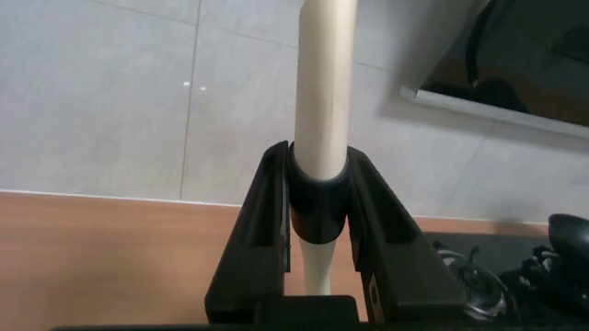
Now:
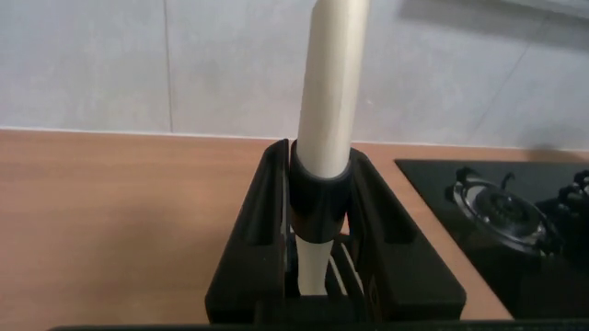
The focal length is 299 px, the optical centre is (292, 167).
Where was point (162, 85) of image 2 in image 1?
[178, 161]
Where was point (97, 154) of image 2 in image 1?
[116, 221]
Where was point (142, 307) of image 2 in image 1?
out of view
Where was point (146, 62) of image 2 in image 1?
[168, 143]
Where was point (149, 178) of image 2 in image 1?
[162, 245]
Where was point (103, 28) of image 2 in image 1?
[136, 117]
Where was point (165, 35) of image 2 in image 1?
[186, 123]
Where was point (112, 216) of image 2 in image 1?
[130, 281]
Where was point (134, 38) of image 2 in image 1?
[161, 125]
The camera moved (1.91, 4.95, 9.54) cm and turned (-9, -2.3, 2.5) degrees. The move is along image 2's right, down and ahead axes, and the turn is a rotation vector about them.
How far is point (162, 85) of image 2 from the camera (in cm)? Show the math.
Same point in image 1: (178, 161)
Lens distortion: small
With the camera's turn undone = (178, 161) rotated by (9, 2.3, -2.5) degrees = (189, 119)
Disparity in y = 119 − 85 = 34 px
Pixels from centre = 119 − 167 = -48 px
Depth = (focal length × move down − pixels from centre × move ahead) / disparity = (299 × 4.95 − (-48) × 9.54) / 34 = (1480.05 − (-457.92)) / 34 = 1937.97 / 34 = 57.0 cm
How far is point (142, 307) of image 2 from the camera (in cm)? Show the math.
Same point in image 1: out of view, so can't triangulate
Depth ≈ 34.1 cm
